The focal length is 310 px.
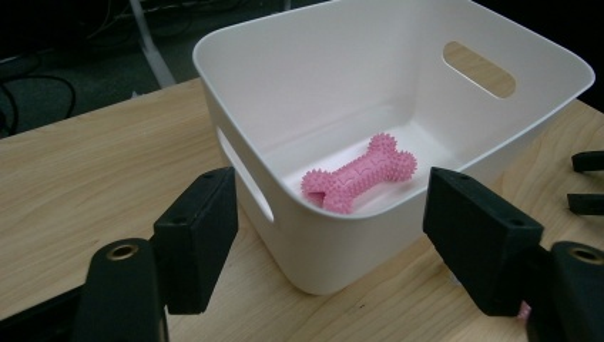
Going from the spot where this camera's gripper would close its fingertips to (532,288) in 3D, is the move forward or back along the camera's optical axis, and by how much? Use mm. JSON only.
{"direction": "back", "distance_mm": 46}

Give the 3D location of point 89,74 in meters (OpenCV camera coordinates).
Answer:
(-0.997, -0.451, 1.434)

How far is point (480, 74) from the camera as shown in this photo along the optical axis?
18.80 inches

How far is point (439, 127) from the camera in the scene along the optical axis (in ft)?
1.189

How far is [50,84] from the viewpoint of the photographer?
4.521 feet

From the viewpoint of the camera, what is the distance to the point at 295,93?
32.0 centimetres

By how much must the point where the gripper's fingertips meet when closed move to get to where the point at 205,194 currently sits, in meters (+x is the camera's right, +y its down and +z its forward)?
(-0.034, -0.001, -0.034)

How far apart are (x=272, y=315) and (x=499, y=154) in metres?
0.204

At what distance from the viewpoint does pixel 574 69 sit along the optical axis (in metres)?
0.233

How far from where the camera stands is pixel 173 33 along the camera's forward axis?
5.555 ft

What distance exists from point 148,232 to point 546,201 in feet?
1.351

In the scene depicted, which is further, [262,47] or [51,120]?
[51,120]

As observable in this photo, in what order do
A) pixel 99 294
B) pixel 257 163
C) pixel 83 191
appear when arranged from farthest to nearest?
pixel 83 191 → pixel 257 163 → pixel 99 294

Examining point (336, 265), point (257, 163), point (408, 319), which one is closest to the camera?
point (257, 163)

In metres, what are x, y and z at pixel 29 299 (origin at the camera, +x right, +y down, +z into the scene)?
(-0.214, 0.101, 0.241)

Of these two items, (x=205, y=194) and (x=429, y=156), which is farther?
(x=429, y=156)

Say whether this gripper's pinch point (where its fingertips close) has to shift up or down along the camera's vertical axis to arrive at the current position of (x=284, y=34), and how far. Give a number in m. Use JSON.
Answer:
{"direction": "up", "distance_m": 0.126}

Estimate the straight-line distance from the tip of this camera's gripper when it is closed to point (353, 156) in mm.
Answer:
243

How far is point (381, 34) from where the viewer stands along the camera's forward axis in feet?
1.080

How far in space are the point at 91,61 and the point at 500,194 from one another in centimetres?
178.6

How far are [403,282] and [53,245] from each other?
309 millimetres

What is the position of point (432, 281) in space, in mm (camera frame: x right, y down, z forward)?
(116, 98, 274)

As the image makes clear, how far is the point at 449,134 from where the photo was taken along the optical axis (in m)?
0.354

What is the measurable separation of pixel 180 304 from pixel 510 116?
32.3 centimetres

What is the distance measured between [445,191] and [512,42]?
0.834ft

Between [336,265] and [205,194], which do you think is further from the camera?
[336,265]

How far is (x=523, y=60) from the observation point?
263 millimetres
